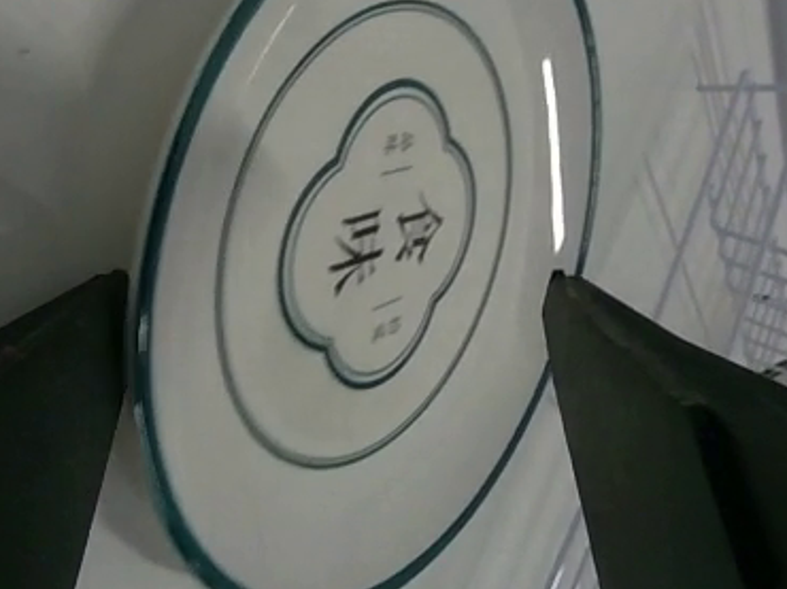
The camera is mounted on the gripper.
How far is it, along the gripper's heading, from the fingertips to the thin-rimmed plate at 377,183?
~48 millimetres.

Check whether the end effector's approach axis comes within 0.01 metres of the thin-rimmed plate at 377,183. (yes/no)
No.

